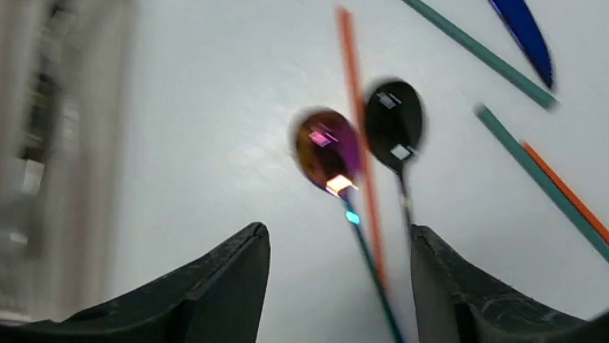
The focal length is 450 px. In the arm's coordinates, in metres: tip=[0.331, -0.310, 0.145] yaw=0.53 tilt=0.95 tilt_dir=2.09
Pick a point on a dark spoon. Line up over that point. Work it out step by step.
Dark spoon: pixel (395, 119)
Going straight down, the gripper lands at: (346, 225)
Gap right in the image ≈ 0.030 m
Gap up in the image ≈ 0.063 m
Image right, in the arm's axes = (cos(yaw), sin(yaw)) = (cos(0.53), sin(0.53)) = (0.863, 0.506)
Image up, in the arm's axes = (-sin(yaw), cos(yaw)) = (-0.506, 0.863)
Move = gap right × image right + gap up × image up = 0.030 × (0.863, 0.506) + 0.063 × (-0.506, 0.863) = (-0.006, 0.070) m
Goal = tip + move = (0.331, -0.310) + (-0.006, 0.070) = (0.325, -0.240) m
Length of the move = √((-0.006)² + 0.070²) = 0.070 m
Lined up before moving (within 0.02 m)? 0.070 ≥ 0.02, so no
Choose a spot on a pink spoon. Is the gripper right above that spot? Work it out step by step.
Pink spoon: pixel (328, 146)
Going straight down, the gripper lands at: (346, 225)
Gap right in the image ≈ -0.010 m
Gap up in the image ≈ 0.046 m
Image right, in the arm's axes = (cos(yaw), sin(yaw)) = (cos(0.53), sin(0.53)) = (0.863, 0.506)
Image up, in the arm's axes = (-sin(yaw), cos(yaw)) = (-0.506, 0.863)
Move = gap right × image right + gap up × image up = -0.010 × (0.863, 0.506) + 0.046 × (-0.506, 0.863) = (-0.032, 0.035) m
Goal = tip + move = (0.331, -0.310) + (-0.032, 0.035) = (0.299, -0.275) m
Length of the move = √((-0.032)² + 0.035²) = 0.047 m
Lined up (within 0.02 m)? 0.047 ≥ 0.02, so no
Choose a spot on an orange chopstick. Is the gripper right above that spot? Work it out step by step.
Orange chopstick: pixel (355, 99)
Going straight down, the gripper lands at: (346, 225)
Gap right in the image ≈ 0.006 m
Gap up in the image ≈ 0.079 m
Image right, in the arm's axes = (cos(yaw), sin(yaw)) = (cos(0.53), sin(0.53)) = (0.863, 0.506)
Image up, in the arm's axes = (-sin(yaw), cos(yaw)) = (-0.506, 0.863)
Move = gap right × image right + gap up × image up = 0.006 × (0.863, 0.506) + 0.079 × (-0.506, 0.863) = (-0.035, 0.071) m
Goal = tip + move = (0.331, -0.310) + (-0.035, 0.071) = (0.296, -0.239) m
Length of the move = √((-0.035)² + 0.071²) = 0.079 m
Lined up (within 0.02 m)? 0.079 ≥ 0.02, so no
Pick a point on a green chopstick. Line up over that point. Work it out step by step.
Green chopstick: pixel (432, 18)
Going straight down, the gripper lands at: (346, 225)
Gap right in the image ≈ 0.054 m
Gap up in the image ≈ 0.130 m
Image right, in the arm's axes = (cos(yaw), sin(yaw)) = (cos(0.53), sin(0.53)) = (0.863, 0.506)
Image up, in the arm's axes = (-sin(yaw), cos(yaw)) = (-0.506, 0.863)
Move = gap right × image right + gap up × image up = 0.054 × (0.863, 0.506) + 0.130 × (-0.506, 0.863) = (-0.019, 0.140) m
Goal = tip + move = (0.331, -0.310) + (-0.019, 0.140) = (0.312, -0.170) m
Length of the move = √((-0.019)² + 0.140²) = 0.141 m
Lined up before moving (within 0.02 m)? 0.141 ≥ 0.02, so no
